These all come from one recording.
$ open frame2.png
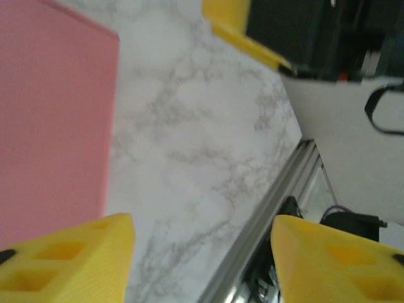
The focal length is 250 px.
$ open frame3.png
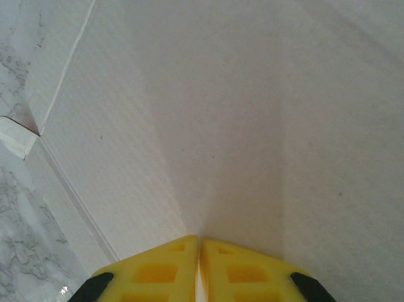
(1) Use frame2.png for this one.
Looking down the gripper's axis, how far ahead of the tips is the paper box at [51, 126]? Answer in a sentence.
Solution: Looking down the gripper's axis, the fingertips are behind the paper box at [51, 126] by 11.5 centimetres.
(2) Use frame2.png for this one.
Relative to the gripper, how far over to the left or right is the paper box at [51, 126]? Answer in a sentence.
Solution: The left/right displacement of the paper box at [51, 126] relative to the tool tip is 12.7 centimetres to the left.
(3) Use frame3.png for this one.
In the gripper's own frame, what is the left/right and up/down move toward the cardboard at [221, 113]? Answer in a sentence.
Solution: The lateral and vertical move bringing the gripper in line with the cardboard at [221, 113] is 0.6 centimetres to the right and 4.9 centimetres up.
